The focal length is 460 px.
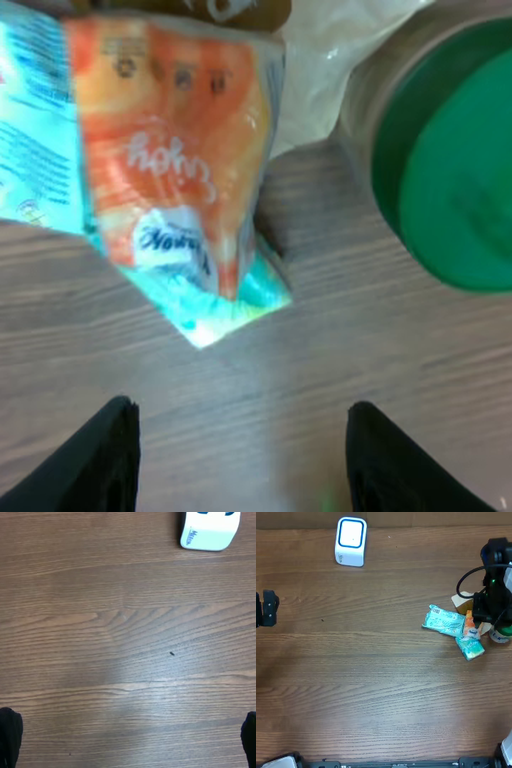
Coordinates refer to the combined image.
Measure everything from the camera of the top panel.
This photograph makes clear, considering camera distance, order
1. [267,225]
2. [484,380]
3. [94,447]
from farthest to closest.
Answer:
[484,380] > [267,225] > [94,447]

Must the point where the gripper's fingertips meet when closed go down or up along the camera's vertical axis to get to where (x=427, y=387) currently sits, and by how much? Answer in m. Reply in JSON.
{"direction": "down", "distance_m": 0.042}

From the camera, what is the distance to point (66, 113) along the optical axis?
0.421 feet

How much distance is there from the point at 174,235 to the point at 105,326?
0.103 m

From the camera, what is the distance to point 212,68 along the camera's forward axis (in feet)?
0.346

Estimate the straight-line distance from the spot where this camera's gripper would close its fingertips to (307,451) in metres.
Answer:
0.216

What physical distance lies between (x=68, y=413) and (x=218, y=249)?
0.175 m

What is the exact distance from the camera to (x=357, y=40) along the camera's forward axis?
123 mm

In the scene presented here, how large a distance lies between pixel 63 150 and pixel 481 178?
11.4 cm

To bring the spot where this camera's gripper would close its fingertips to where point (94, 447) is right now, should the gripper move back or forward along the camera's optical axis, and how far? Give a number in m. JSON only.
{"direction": "back", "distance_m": 0.025}

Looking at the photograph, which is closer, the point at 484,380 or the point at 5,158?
the point at 5,158

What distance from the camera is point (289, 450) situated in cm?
28.7

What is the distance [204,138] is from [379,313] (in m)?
0.154

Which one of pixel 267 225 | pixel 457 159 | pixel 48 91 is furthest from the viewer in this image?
pixel 267 225

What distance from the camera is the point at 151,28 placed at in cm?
10.6

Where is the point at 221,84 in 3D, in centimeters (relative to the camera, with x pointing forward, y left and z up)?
(10.7, 0.8, 4.0)

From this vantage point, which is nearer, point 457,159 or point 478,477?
point 457,159

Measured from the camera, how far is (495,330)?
9.74 inches

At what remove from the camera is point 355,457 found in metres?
0.090

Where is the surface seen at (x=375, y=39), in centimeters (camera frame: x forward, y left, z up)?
(12.2, -3.2, 5.8)

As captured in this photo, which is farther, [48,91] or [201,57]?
[48,91]

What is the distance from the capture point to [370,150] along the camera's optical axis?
122 mm

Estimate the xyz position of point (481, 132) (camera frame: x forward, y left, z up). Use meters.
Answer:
(0.100, -0.049, 0.027)

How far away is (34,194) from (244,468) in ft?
0.726

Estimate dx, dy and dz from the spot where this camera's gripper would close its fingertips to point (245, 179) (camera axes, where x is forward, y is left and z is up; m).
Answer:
(0.023, 0.002, 0.054)

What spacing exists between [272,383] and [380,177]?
6.53 inches

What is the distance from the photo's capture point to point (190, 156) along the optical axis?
0.118m
